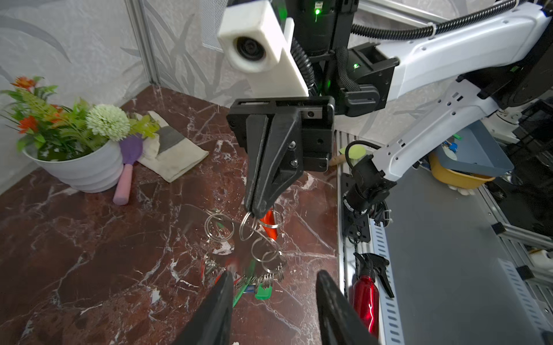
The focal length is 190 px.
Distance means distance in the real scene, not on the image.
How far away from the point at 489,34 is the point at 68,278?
2.281ft

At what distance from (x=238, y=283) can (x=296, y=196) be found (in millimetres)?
246

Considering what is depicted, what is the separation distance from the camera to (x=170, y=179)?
1.572 feet

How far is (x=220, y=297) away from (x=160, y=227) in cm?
40.6

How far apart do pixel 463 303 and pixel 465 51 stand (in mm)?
503

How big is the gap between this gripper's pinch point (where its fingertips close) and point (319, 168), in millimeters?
128

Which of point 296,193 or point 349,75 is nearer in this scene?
point 349,75

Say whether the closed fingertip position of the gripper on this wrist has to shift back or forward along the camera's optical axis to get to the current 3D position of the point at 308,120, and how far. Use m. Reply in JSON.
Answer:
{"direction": "forward", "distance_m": 0.086}

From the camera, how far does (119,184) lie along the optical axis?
0.42 m

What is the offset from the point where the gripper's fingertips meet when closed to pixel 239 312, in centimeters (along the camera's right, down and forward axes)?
(-6.5, 18.6, 25.4)

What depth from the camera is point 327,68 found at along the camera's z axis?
227 millimetres

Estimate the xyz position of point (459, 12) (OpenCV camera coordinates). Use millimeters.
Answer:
(451, -365, 474)

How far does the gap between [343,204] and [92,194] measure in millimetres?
598

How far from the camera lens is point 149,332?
0.31 metres

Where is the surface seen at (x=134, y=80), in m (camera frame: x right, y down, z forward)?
(-0.497, -0.299, 0.680)

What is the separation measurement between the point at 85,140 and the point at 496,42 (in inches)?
25.15

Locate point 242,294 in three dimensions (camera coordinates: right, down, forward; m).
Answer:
(-0.062, 0.215, 0.364)

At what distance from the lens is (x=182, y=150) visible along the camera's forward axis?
21.24 inches

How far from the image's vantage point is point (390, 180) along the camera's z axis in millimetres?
416

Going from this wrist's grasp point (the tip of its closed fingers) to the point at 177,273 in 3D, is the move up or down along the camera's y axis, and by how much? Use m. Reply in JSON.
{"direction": "down", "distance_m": 0.128}

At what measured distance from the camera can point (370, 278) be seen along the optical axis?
398mm

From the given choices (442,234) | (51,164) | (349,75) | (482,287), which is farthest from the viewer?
(442,234)

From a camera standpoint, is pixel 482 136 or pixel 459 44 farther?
pixel 482 136

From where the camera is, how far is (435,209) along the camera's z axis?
603 millimetres

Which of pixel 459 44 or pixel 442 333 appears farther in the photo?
pixel 442 333

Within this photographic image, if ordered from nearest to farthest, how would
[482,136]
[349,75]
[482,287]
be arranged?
[349,75] < [482,287] < [482,136]

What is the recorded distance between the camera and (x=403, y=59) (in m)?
0.24
